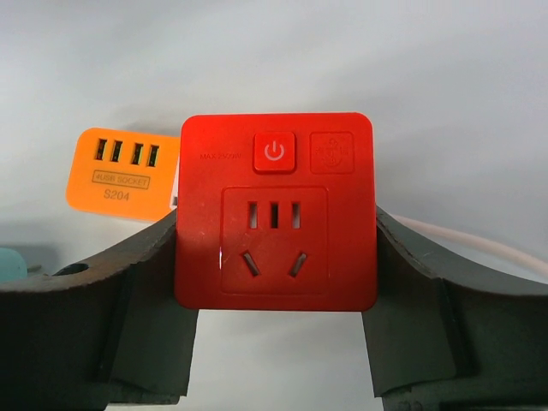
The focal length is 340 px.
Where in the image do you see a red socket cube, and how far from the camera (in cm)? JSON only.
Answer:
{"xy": [276, 223], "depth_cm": 11.1}

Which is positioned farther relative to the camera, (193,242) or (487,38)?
(487,38)

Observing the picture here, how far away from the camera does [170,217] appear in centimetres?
11.8

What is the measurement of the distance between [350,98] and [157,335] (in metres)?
0.202

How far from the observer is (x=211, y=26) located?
260mm

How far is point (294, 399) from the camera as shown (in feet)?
0.621

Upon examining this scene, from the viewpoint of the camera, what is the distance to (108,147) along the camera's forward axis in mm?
197

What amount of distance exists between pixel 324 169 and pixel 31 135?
0.238 metres

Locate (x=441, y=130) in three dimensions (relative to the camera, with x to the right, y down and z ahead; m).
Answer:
(0.112, -0.043, 0.230)

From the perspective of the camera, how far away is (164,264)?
3.81 inches

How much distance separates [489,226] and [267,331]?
0.512 feet

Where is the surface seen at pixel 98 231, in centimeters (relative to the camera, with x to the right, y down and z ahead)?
(-12.2, 2.6, 22.0)

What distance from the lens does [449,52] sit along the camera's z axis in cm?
24.4

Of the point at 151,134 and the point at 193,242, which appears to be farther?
the point at 151,134

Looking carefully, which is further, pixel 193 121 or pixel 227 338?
pixel 227 338

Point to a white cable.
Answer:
[479, 244]

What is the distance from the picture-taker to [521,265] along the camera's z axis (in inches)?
8.05

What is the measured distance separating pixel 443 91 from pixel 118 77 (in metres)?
0.240

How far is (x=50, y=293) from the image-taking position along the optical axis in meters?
0.051
